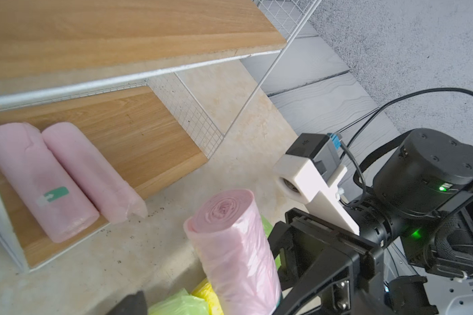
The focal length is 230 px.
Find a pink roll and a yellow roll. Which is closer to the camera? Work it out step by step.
Pink roll: pixel (62, 209), depth ≈ 24.0 cm
Yellow roll: pixel (204, 292), depth ≈ 29.3 cm
Comparison: 24.0 < 29.3
Closer to the camera: pink roll
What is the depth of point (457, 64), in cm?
49.9
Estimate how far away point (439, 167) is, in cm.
17.5
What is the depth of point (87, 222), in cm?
26.1
